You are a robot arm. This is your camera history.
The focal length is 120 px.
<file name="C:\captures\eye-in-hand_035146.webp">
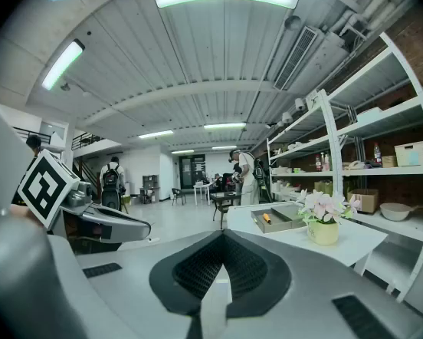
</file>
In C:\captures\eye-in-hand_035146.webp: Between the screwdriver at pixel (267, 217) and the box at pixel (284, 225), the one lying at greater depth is the screwdriver.
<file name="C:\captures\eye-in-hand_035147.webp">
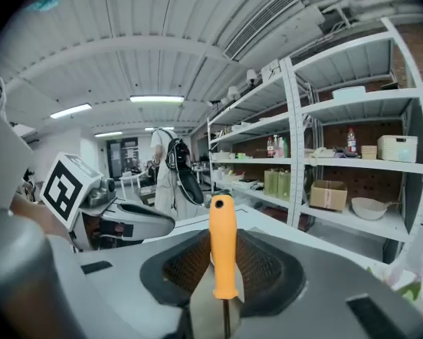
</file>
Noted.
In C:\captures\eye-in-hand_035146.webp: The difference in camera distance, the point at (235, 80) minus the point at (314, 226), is 1.6 metres.
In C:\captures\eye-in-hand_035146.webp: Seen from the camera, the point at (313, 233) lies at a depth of 0.3 metres.
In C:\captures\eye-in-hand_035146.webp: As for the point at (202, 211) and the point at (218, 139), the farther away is the point at (218, 139).
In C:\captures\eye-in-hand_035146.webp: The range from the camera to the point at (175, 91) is 2.0 metres.
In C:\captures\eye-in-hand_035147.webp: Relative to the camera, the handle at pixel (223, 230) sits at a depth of 0.1 metres.
